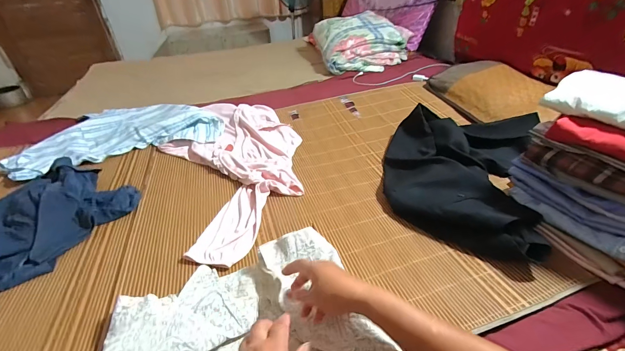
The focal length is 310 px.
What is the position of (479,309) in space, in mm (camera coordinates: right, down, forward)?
(273, 219, 490)

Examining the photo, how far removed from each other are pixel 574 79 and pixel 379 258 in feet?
1.670

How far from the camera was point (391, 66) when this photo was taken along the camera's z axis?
1.545 m

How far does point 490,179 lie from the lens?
73.7 centimetres

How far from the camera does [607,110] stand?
1.670 ft

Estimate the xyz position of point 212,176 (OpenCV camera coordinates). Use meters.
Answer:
(-0.277, 0.003, 0.855)

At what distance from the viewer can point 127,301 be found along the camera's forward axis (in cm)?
49.0

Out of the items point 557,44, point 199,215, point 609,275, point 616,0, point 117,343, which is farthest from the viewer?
point 557,44

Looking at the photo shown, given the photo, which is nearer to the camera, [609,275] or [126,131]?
[609,275]

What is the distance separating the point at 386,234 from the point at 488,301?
0.216 m

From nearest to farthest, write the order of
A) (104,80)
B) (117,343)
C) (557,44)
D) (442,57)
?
(117,343) → (557,44) → (104,80) → (442,57)

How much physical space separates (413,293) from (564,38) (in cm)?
107.2

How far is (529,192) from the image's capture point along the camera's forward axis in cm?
61.5

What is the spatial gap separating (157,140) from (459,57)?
4.639 ft

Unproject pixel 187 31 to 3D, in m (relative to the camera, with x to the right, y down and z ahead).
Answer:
(-0.979, -1.131, 2.433)

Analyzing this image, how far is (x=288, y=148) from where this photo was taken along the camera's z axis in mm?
957

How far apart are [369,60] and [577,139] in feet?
3.649

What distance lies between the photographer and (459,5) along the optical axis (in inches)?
59.91

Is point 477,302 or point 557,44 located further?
point 557,44

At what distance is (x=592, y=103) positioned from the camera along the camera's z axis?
20.69 inches

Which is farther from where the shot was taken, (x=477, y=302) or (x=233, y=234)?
(x=233, y=234)

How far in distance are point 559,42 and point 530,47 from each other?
96mm

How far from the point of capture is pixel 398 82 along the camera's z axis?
1357 mm
